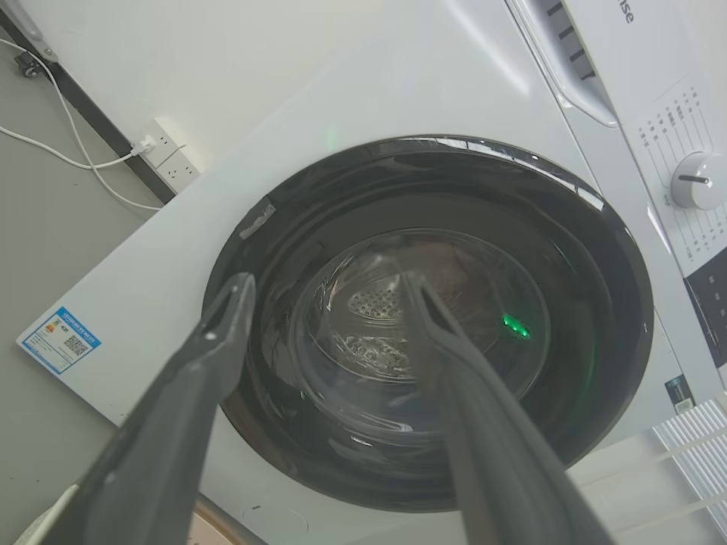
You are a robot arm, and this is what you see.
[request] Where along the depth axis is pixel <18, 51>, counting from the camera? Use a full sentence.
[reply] The scene depth at pixel <18, 51> is 867 mm.
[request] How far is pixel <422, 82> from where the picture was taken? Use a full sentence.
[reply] Pixel <422, 82> has a depth from the camera of 351 mm.
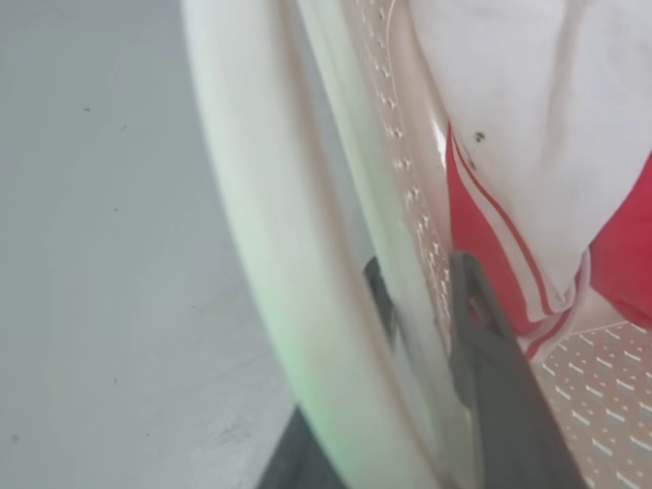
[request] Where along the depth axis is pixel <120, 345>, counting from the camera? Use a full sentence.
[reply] The scene depth at pixel <120, 345> is 238 mm.
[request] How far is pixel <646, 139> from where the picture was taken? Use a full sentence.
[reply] Pixel <646, 139> has a depth from the camera of 150 mm.
